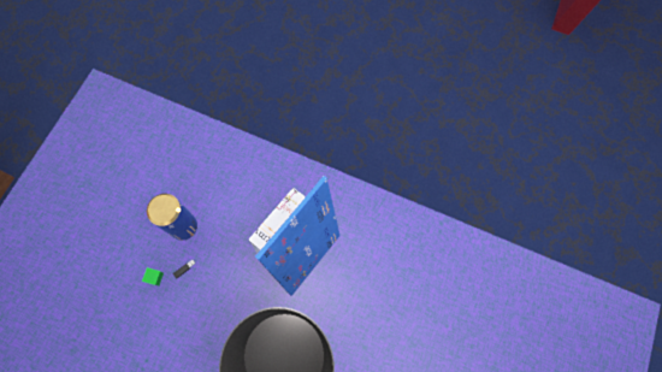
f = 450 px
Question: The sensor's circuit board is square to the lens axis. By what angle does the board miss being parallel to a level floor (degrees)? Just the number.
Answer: 18

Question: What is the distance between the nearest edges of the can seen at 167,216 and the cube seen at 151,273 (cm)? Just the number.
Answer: 6.2

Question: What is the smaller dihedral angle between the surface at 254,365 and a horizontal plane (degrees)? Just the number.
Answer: 0

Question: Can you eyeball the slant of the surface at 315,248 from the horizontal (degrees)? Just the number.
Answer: 79

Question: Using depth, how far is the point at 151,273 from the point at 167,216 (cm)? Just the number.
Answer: 14.4

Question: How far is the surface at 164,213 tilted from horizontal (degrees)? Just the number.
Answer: 0

